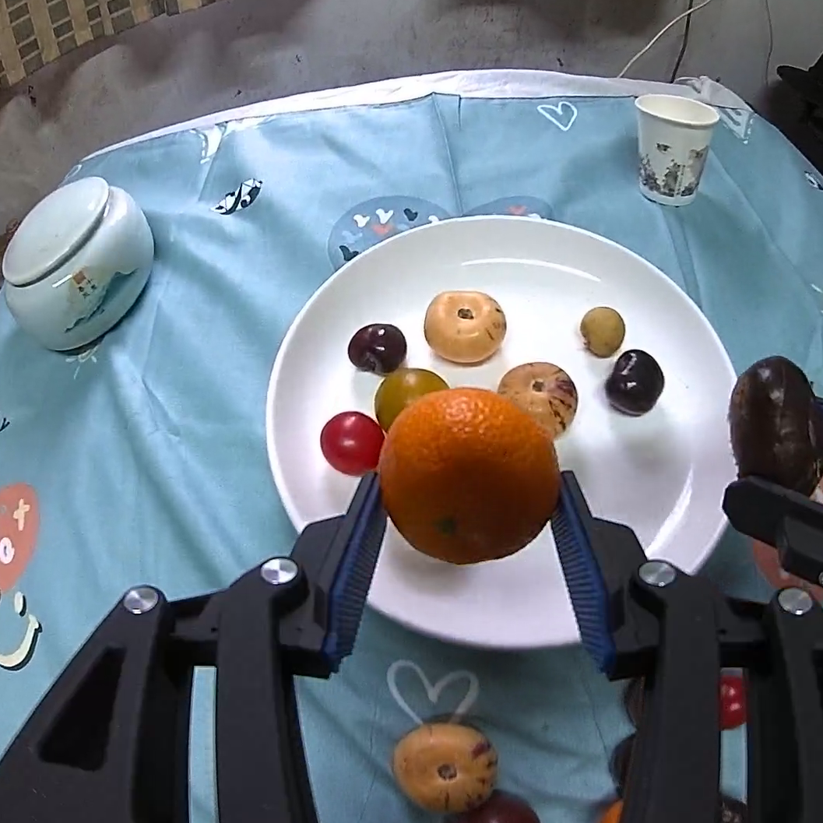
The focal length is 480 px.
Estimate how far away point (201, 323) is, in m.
0.29
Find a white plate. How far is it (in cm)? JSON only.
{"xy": [659, 471], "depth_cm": 24.1}
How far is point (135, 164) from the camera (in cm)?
40.1
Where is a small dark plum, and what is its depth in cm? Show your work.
Location: (637, 380)
Opposite edges: (621, 412), (650, 354)
Size in pixels = sqrt((650 - 621)^2 + (412 - 354)^2) = 65 px
Actual size: about 3.5 cm
Distance from the camera = focal length * actual size / size in pixels = 480 * 3.5 / 65 = 25.8 cm
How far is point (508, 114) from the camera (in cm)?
43.1
